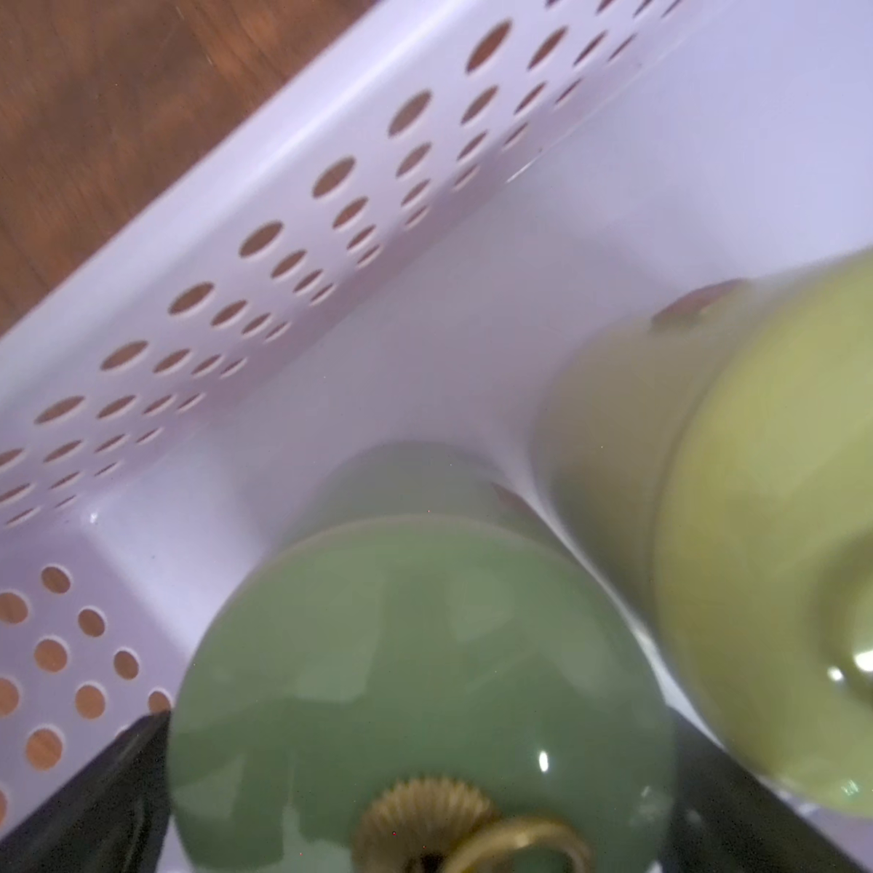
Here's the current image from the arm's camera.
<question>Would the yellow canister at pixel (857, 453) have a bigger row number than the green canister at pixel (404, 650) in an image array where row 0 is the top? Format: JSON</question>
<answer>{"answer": "no"}</answer>
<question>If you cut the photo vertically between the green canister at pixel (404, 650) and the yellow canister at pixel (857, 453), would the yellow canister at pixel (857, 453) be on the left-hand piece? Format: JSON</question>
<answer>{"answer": "no"}</answer>
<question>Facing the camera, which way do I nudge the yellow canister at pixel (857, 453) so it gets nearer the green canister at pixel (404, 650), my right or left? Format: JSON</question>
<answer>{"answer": "right"}</answer>
